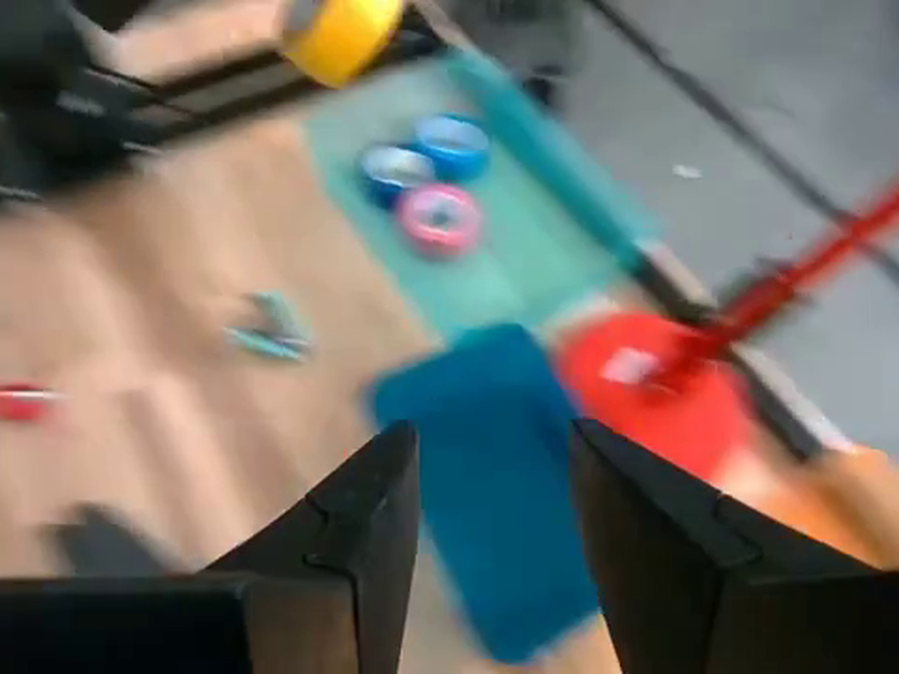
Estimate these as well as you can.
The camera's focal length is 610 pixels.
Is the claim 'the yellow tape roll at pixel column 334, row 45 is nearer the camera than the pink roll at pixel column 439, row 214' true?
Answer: yes
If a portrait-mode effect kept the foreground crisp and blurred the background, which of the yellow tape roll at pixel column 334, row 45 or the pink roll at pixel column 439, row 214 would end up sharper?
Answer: the yellow tape roll
